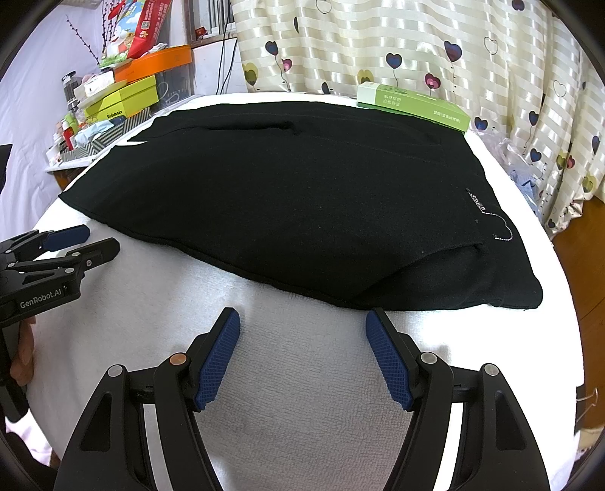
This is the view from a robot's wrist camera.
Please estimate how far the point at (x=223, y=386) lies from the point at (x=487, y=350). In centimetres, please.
The Euclidean distance from the point at (x=223, y=386) to the point at (x=487, y=350) measures 15.4 cm.

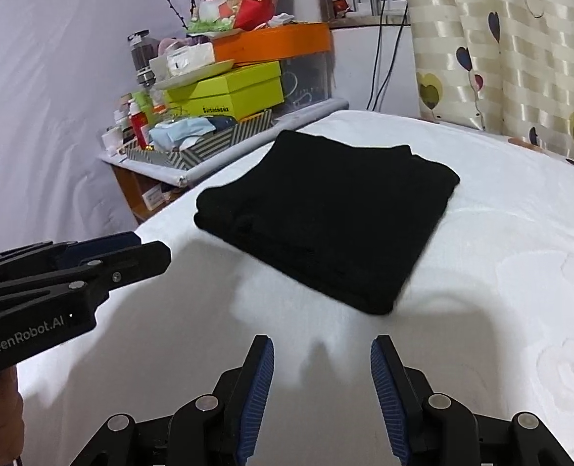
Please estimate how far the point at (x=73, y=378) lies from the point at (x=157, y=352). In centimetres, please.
The Euclidean distance from the point at (x=73, y=378) to the point at (x=157, y=352) measures 8.9 cm.

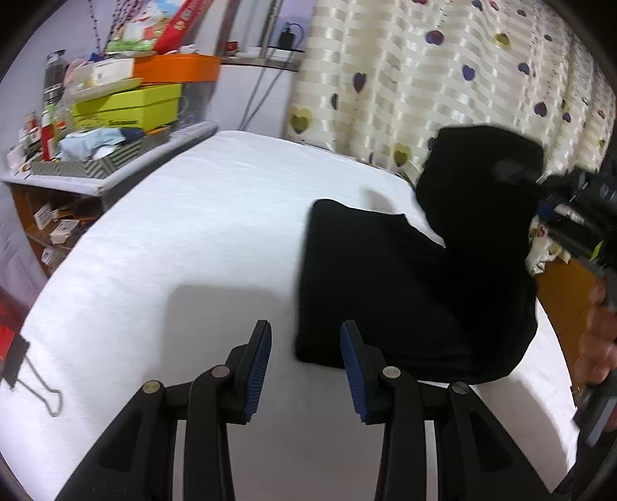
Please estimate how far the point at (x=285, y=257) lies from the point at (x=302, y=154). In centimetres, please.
The Euclidean distance from the point at (x=285, y=257) to the point at (x=302, y=154) measures 32.4 cm.

